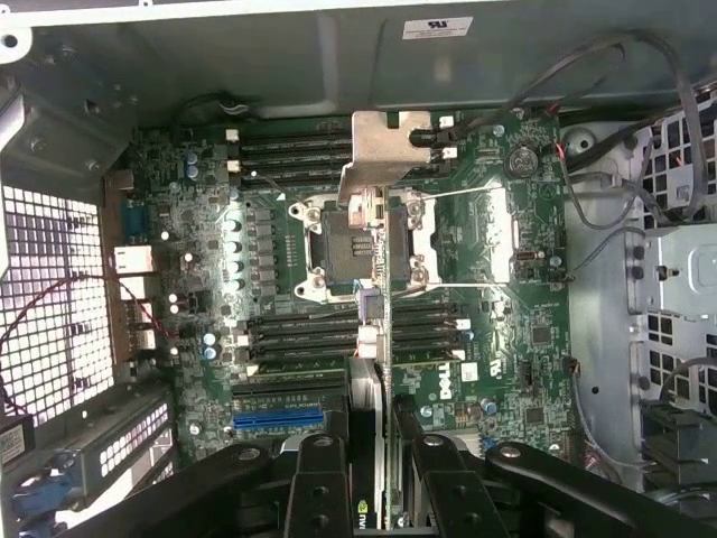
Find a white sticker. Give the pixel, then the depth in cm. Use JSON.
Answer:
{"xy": [436, 26], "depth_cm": 19.9}

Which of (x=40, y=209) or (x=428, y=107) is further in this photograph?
(x=428, y=107)

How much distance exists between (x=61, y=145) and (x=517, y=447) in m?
0.232

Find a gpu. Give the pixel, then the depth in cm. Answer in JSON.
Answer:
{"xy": [384, 152], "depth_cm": 11.8}

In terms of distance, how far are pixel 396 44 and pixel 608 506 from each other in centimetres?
20.7

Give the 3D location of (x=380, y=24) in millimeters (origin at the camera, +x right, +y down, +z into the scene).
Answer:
(10, -111, 194)

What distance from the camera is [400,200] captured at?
1.013ft

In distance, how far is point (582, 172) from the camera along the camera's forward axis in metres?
0.330

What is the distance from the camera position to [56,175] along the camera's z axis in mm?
226

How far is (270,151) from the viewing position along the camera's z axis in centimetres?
30.2

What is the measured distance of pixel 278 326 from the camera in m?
0.308

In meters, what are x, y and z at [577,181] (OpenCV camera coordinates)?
(0.164, -0.070, 0.327)

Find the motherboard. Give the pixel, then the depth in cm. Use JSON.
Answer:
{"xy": [438, 378], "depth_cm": 31.5}

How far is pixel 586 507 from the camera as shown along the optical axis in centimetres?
8.3

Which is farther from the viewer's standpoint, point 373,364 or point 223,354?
point 223,354

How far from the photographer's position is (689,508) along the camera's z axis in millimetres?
248

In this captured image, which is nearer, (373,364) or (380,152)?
(380,152)

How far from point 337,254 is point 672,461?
237 mm

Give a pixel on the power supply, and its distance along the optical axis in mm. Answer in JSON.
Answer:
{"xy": [224, 62], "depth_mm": 225}

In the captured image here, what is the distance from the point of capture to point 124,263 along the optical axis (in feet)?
0.912

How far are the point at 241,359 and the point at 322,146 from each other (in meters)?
0.155
